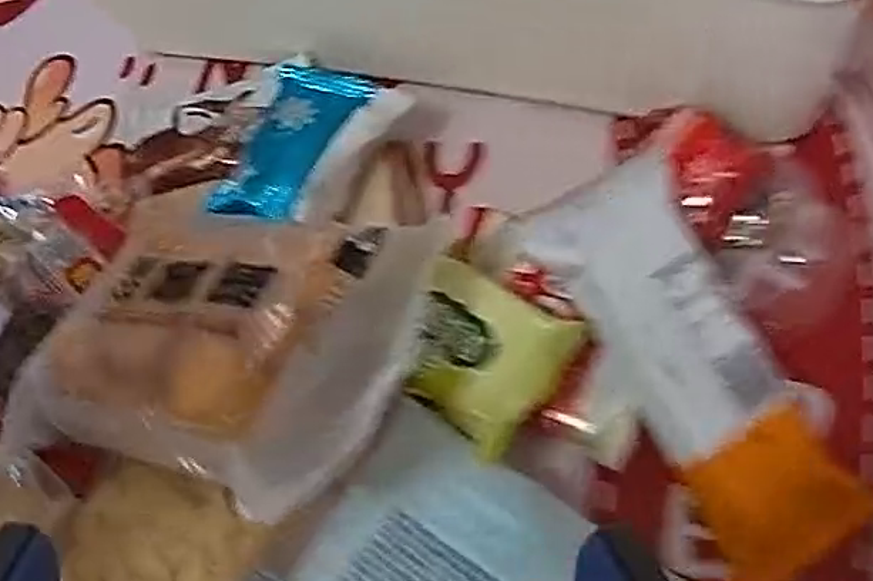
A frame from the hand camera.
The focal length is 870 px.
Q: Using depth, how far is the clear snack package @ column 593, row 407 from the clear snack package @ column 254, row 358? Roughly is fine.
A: 10 cm
